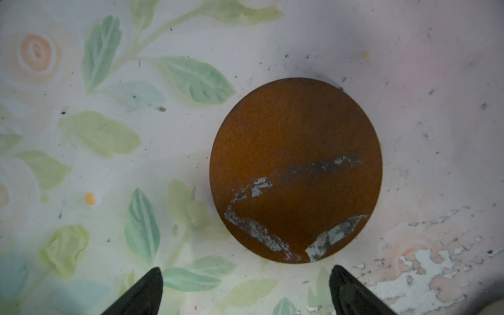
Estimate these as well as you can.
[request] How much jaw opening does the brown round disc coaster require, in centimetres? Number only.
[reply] 11.3
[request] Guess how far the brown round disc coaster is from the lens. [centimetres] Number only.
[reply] 11.4
